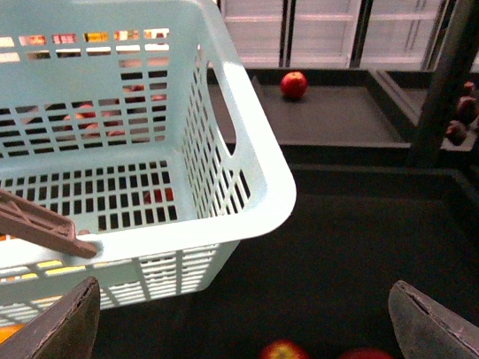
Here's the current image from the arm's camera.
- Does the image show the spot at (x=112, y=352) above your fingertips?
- no
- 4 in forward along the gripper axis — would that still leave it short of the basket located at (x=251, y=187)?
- yes
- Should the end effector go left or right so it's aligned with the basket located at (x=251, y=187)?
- right
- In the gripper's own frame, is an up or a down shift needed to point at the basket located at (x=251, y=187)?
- down
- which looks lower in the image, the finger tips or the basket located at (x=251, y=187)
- the finger tips
